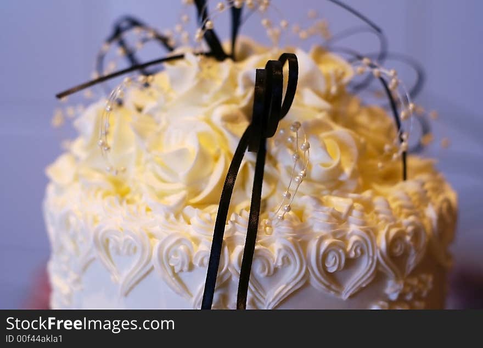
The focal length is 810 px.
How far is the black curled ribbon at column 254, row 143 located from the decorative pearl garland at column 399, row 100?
about 0.091 meters
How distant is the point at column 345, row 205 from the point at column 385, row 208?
about 0.023 meters
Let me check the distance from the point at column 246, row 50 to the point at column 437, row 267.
about 0.158 meters
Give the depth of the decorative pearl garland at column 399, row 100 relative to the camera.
about 0.417 meters
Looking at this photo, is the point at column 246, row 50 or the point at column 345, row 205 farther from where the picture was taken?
the point at column 246, row 50
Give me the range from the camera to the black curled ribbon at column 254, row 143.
about 0.371 meters
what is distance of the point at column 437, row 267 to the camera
about 0.421 meters
